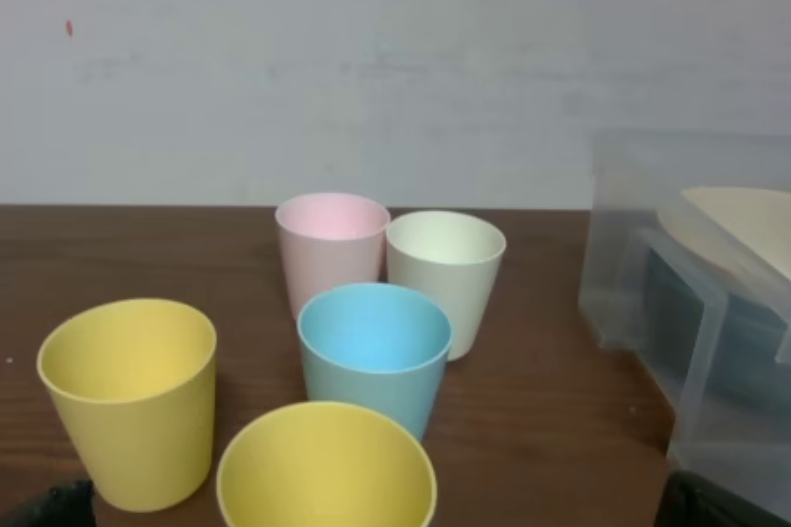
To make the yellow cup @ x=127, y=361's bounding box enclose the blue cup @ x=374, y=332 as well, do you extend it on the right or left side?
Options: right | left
right
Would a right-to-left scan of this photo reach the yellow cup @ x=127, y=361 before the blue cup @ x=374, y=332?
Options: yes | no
no
